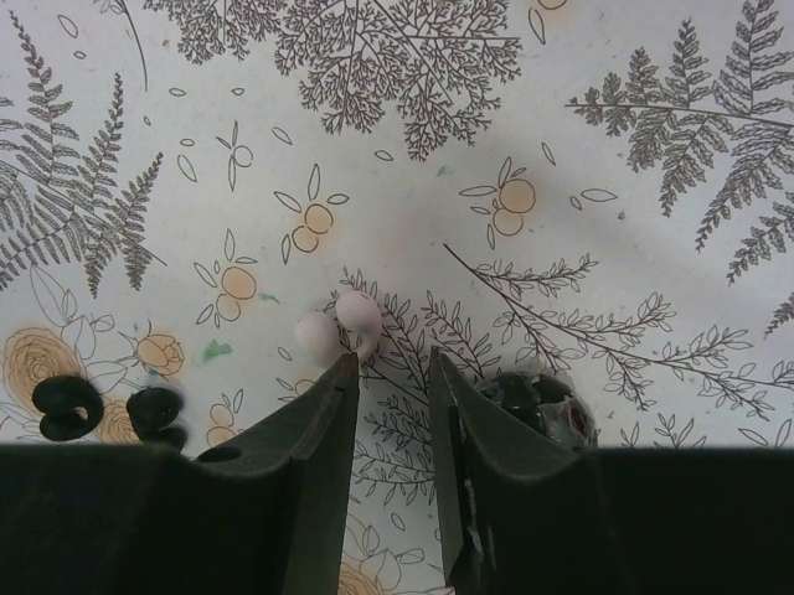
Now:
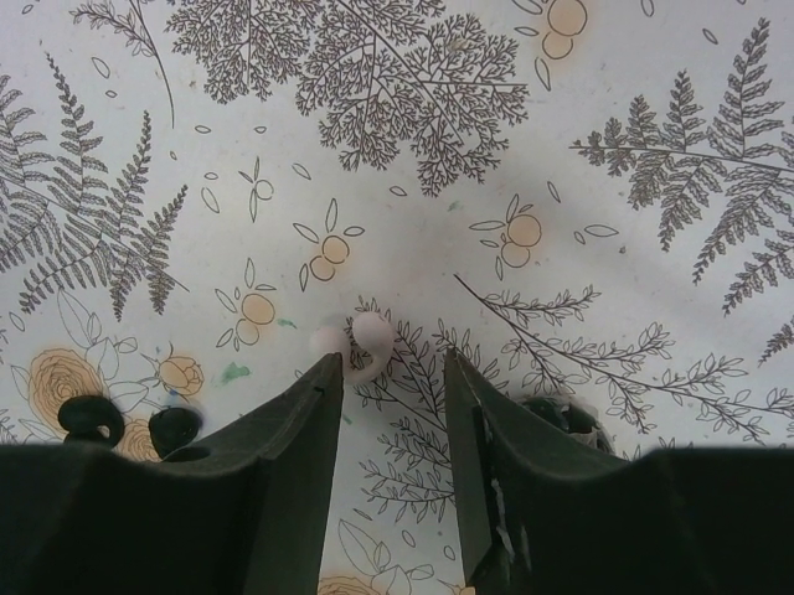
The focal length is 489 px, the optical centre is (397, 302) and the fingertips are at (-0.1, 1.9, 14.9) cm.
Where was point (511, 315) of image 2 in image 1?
[504, 286]
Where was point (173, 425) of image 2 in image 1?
[151, 406]
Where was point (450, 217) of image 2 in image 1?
[439, 183]
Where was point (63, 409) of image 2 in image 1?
[38, 390]
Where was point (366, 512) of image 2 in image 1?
[354, 495]
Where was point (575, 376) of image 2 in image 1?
[570, 350]
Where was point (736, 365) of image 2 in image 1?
[740, 337]
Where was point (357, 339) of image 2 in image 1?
[341, 316]
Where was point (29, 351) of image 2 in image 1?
[3, 331]
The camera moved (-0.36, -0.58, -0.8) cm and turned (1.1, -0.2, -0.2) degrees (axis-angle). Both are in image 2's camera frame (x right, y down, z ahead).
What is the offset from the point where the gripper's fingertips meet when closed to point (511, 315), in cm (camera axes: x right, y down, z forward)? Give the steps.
Match in image 1: (504, 286)
Lens distortion: small
With the camera's turn undone = (504, 286) rotated by (-1.1, 0.2, 0.2) degrees = (506, 296)
Parallax in y = 296 - 315 = -19 px
Pixels from centre = 296 - 302 = -6 px
Depth = (focal length * move down - pixels from centre * move ahead) / parallax = (489 * (-0.58) - (-6) * (-0.8)) / (-19) = (-283.62 - 4.8) / (-19) = -288.42 / (-19) = 15.2 cm
Right of the camera = (x - centre x) * depth / focal length = (511 - 397) * 15.2 / 489 = 3.5 cm
Down from the camera = (y - centre y) * depth / focal length = (315 - 302) * 15.2 / 489 = 0.4 cm
Offset = (right, down, depth) - fingertips = (3.5, 0.4, 15.2) - (-0.1, 1.9, 14.9) = (3.6, -1.5, 0.3) cm
Between the fingers? maybe
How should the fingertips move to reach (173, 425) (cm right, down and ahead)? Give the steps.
Match in image 1: (151, 406)
Lens distortion: small
With the camera's turn undone = (151, 406) rotated by (-1.1, 0.2, 0.2) degrees = (152, 415)
Parallax in x = 152 - 173 = -21 px
Pixels from centre = 152 - 397 = -245 px
Depth = (focal length * move right - pixels from centre * move ahead) / parallax = (489 * (-0.36) - (-245) * (-0.8)) / (-21) = (-176.04 - 196) / (-21) = -372.04 / (-21) = 17.7 cm
Right of the camera = (x - centre x) * depth / focal length = (173 - 397) * 17.7 / 489 = -8.1 cm
Down from the camera = (y - centre y) * depth / focal length = (425 - 302) * 17.7 / 489 = 4.5 cm
Offset = (right, down, depth) - fingertips = (-8.1, 4.5, 17.7) - (-0.1, 1.9, 14.9) = (-8.0, 2.6, 2.8) cm
Between the fingers? no
